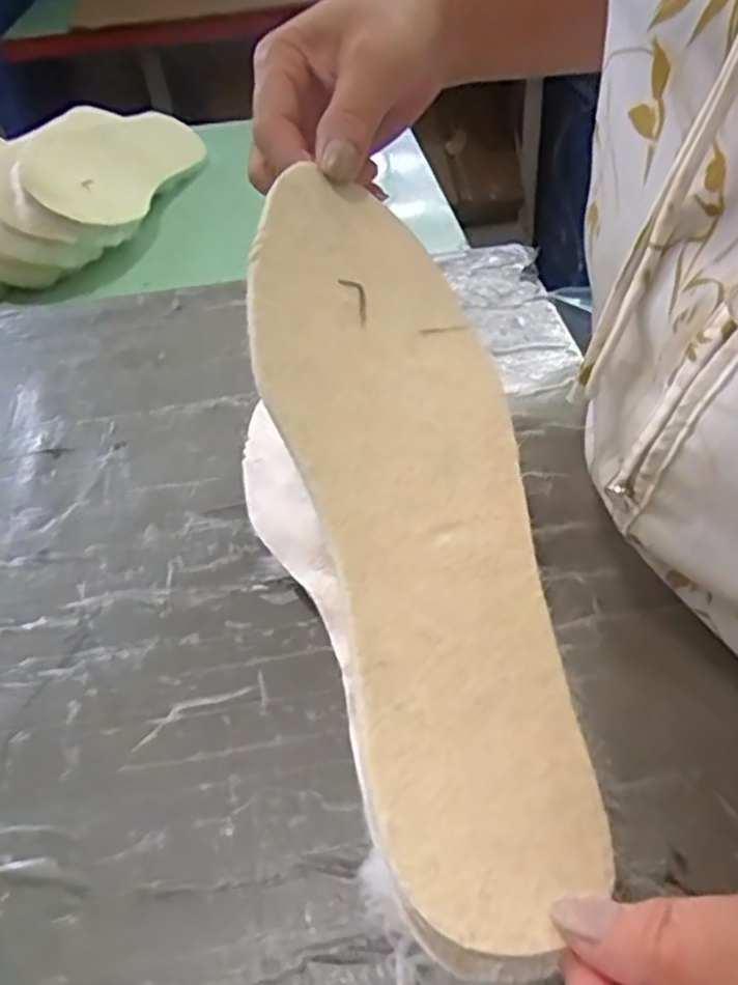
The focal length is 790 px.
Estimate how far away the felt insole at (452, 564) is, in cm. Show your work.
Endpoints: (312, 164), (528, 959)
Real span ≈ 28.4 cm
Span in pixels = √((528 − 312)² + (959 − 164)²) = 824 px
Distance = focal length × real span ÷ span in pixels = 790 × 28.4 ÷ 824 = 27.2 cm
